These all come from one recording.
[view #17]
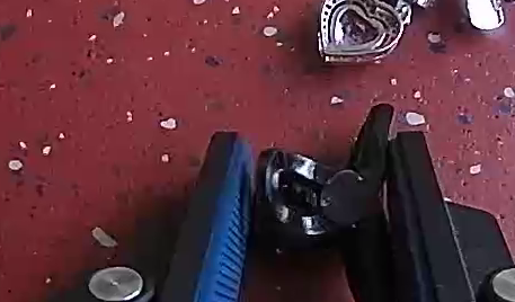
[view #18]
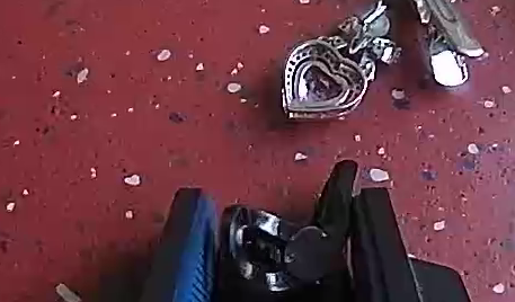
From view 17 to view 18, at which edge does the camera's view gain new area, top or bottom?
top
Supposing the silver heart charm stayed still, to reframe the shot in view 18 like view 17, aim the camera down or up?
down
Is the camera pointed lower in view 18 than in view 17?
no
